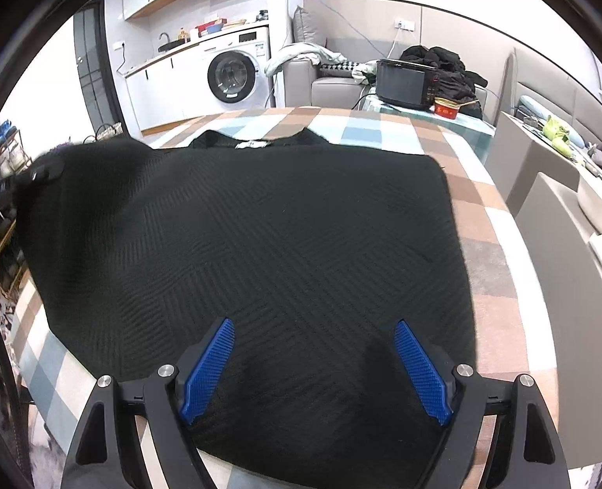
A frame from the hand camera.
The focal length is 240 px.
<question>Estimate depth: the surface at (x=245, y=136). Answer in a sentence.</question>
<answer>In this image, the depth of the surface at (x=245, y=136) is roughly 39.5 cm.</answer>
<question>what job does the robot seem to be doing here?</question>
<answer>it looks like it's handling a piece of clothing on the table, probably to fold or flatten it.</answer>
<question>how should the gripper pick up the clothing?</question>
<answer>pinch a edge or corner of the fabric gently and lift it slowly so it doesn't bunch up.</answer>
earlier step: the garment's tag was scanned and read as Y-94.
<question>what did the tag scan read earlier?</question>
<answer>the tag read Y-94.</answer>
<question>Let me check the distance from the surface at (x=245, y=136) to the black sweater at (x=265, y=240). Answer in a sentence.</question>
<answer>The black sweater at (x=265, y=240) lies at a distance from the surface at (x=245, y=136) of about 29.2 cm.</answer>
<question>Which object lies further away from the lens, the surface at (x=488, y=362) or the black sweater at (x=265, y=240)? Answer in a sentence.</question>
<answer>Comparing the black sweater at (x=265, y=240) and the surface at (x=488, y=362), the more distant object is the black sweater at (x=265, y=240).</answer>
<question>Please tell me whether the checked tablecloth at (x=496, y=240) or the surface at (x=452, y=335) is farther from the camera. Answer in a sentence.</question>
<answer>From the camera's viewpoint, the farther of the checked tablecloth at (x=496, y=240) and the surface at (x=452, y=335) is the checked tablecloth at (x=496, y=240).</answer>
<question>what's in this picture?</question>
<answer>a black garment is spread out on a table with a checked cloth, with gripper fingers in front and a washing machine, grey seating and some clutter in the background.</answer>
